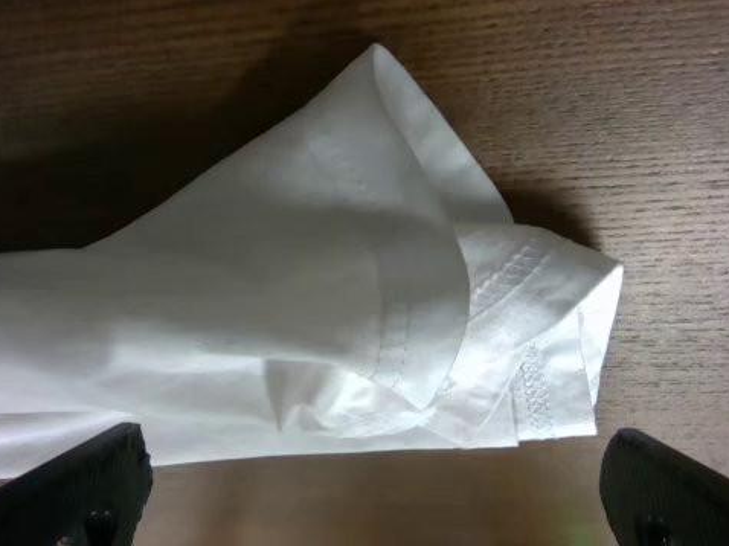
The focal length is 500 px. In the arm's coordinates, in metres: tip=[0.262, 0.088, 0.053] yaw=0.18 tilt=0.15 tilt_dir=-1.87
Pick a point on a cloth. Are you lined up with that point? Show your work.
Cloth: at (327, 310)
Going straight down, the gripper lands at: (385, 331)
Error right in the image ≈ -0.016 m
Error up in the image ≈ 0.004 m
Image right, in the arm's axes = (cos(yaw), sin(yaw)) = (cos(0.18), sin(0.18)) = (0.984, 0.179)
Image up, in the arm's axes = (-sin(yaw), cos(yaw)) = (-0.179, 0.984)
Move = error right × image right + error up × image up = -0.016 × (0.984, 0.179) + 0.004 × (-0.179, 0.984) = (-0.016, 0.001) m
New position = tip + move = (0.262, 0.088) + (-0.016, 0.001) = (0.246, 0.089) m
Distance to move = √((-0.016)² + 0.001²) = 0.016 m
Lined up (within 0.02 m)? 0.016 < 0.02, so yes
